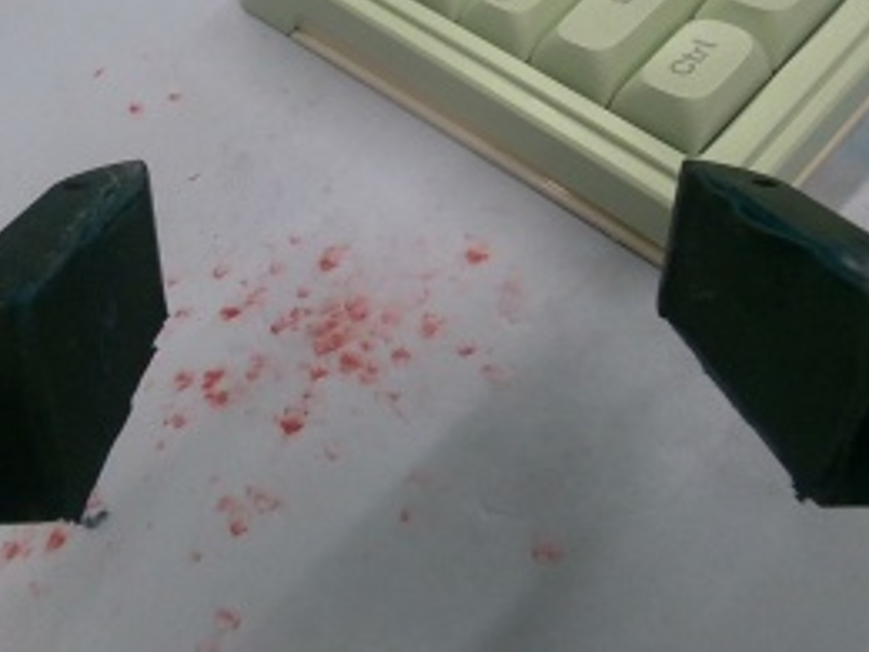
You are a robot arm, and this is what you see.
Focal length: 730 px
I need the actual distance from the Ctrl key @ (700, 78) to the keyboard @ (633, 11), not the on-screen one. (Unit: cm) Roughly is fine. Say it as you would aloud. two centimetres
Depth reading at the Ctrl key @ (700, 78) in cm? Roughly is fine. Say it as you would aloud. twelve centimetres
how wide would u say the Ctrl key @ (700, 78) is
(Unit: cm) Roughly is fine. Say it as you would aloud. two centimetres
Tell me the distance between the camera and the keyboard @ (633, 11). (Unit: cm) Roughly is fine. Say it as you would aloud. thirteen centimetres
